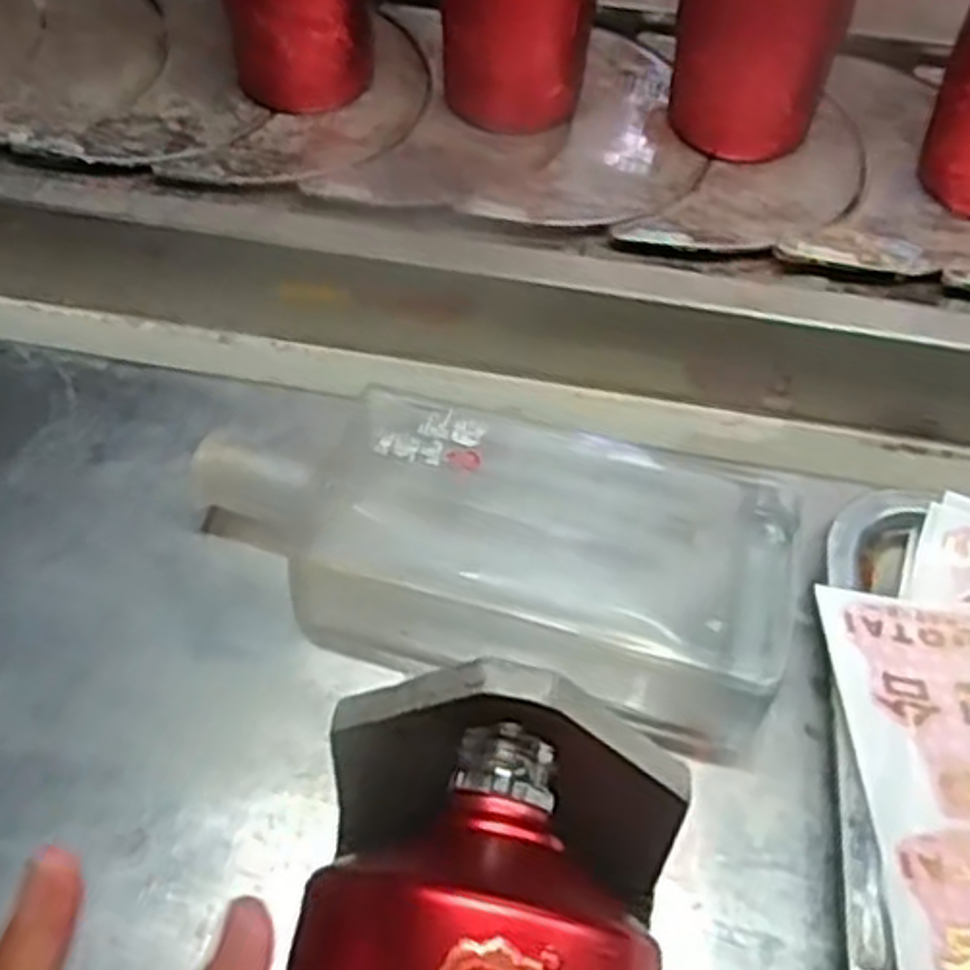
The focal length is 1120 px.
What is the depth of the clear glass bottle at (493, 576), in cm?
42.3
